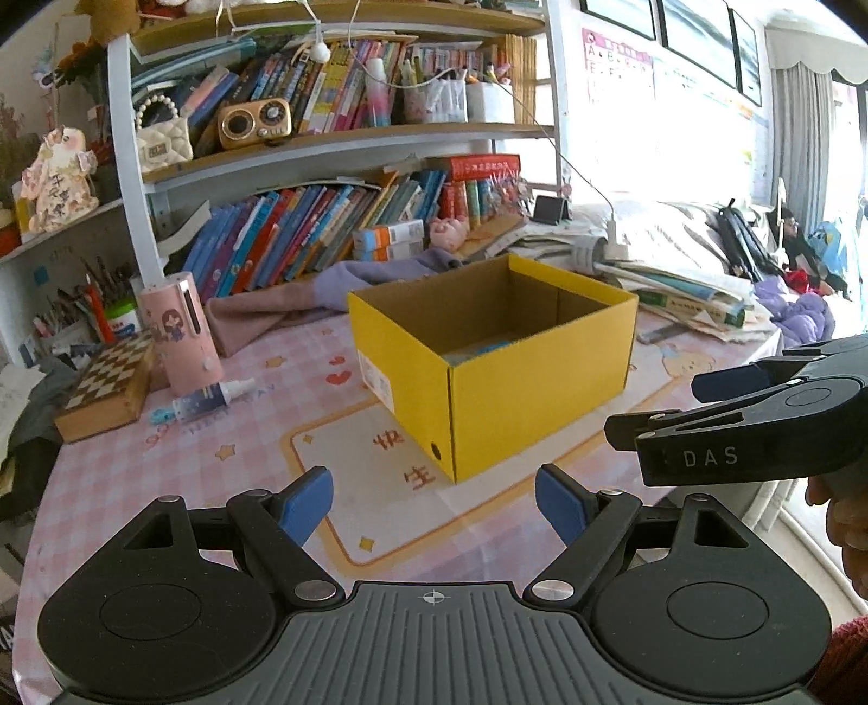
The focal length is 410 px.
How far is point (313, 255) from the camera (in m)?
0.804
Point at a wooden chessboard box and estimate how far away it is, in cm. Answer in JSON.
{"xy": [109, 395], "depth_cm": 43.1}
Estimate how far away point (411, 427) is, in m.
0.400
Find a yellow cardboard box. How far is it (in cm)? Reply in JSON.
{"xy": [480, 410], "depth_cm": 32.1}
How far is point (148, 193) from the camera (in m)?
0.555
